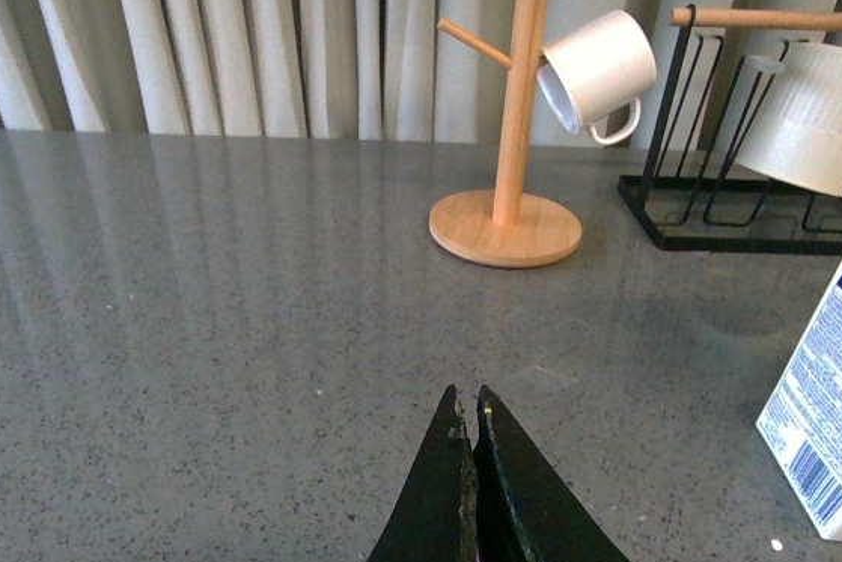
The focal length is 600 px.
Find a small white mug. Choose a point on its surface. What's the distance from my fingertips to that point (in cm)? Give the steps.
Where the fingertips would meet: pixel (454, 395), depth ~ 10.2 cm
Small white mug: pixel (598, 71), depth ~ 42.4 cm
Forward = object depth - fingertip depth = 42.4 - 10.2 = 32.2 cm
Right of the fingertips ~ 13.0 cm
Down from the fingertips ~ -16.1 cm
Distance = sqrt(forward**2 + right**2 + down**2) = sqrt(32.2**2 + 13.0**2 + (-16.1)**2) = 38.3 cm
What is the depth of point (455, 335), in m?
0.389
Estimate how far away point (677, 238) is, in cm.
49.6
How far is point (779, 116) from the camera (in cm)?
45.3
